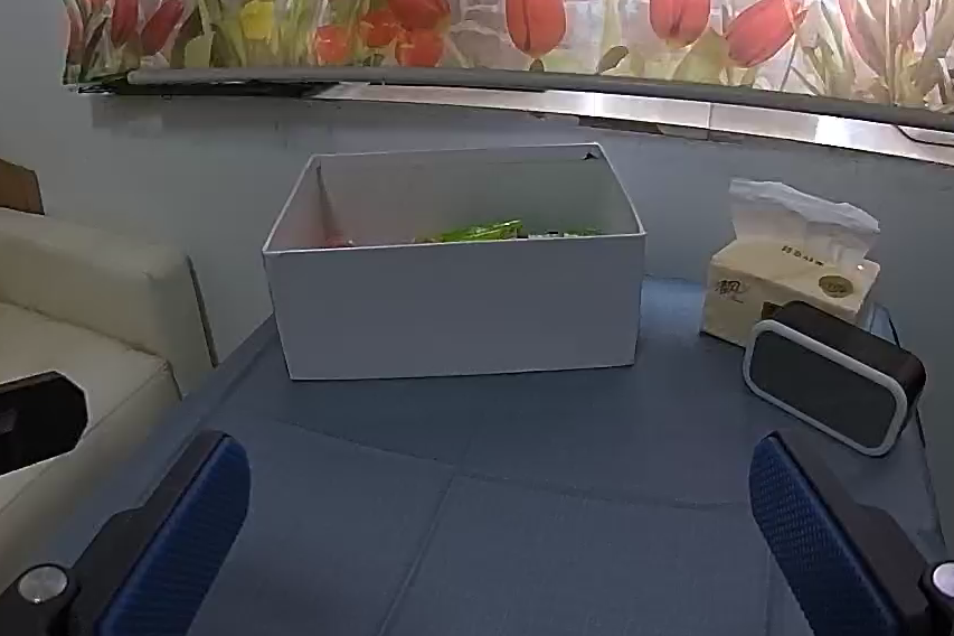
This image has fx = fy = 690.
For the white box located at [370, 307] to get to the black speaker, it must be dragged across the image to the right.
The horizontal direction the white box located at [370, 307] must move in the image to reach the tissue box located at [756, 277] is right.
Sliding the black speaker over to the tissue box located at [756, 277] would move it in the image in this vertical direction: up.
